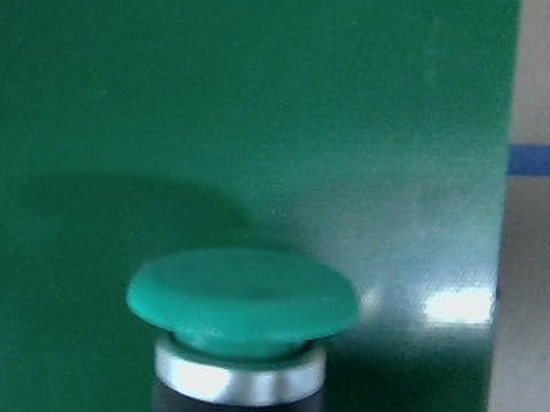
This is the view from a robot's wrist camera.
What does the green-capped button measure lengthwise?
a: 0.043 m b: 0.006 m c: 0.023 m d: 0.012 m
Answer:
a: 0.043 m
